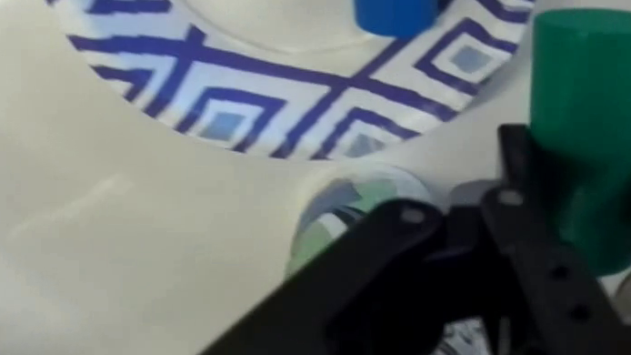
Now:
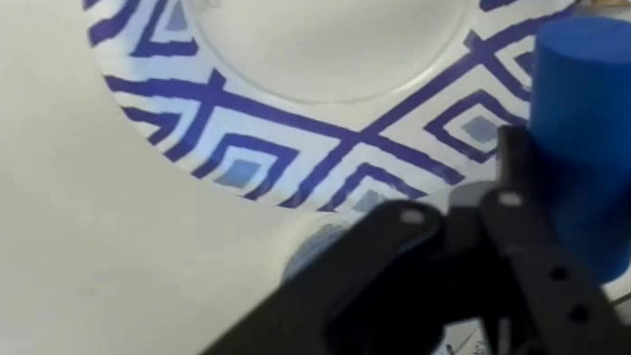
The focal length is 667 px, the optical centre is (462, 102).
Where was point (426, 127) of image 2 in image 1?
[415, 65]
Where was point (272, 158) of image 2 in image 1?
[257, 109]
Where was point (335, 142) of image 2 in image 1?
[325, 89]
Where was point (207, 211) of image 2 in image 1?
[220, 171]
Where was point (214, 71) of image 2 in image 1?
[191, 27]
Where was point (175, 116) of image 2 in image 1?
[148, 72]
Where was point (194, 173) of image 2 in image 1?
[177, 128]
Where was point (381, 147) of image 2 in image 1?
[371, 90]
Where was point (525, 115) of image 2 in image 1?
[510, 41]
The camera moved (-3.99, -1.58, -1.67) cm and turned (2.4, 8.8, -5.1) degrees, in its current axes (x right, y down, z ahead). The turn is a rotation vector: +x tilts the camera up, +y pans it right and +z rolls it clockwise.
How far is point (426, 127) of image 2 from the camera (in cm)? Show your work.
Match in image 1: (415, 65)
Lens distortion: small
Corrected for the turn = (415, 65) rotated by (-2.4, -8.8, 5.1) degrees = (313, 84)
Shift in x = 313 - 426 = -113 px
Pixels from centre = 313 - 462 = -149 px
Depth = (focal length · move right - pixels from centre · move ahead) / shift = (667 · (-3.99) - (-149) · (-1.67)) / (-113) = (-2661.33 - 248.83) / (-113) = -2910.16 / (-113) = 25.8 cm
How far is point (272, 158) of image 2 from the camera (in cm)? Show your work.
Match in image 1: (257, 109)
Lens distortion: small
Corrected for the turn = (257, 109) rotated by (-2.4, -8.8, 5.1) degrees = (137, 114)
Shift in x = 137 - 272 = -135 px
Pixels from centre = 137 - 462 = -325 px
Depth = (focal length · move right - pixels from centre · move ahead) / shift = (667 · (-3.99) - (-325) · (-1.67)) / (-135) = (-2661.33 - 542.75) / (-135) = -3204.08 / (-135) = 23.7 cm
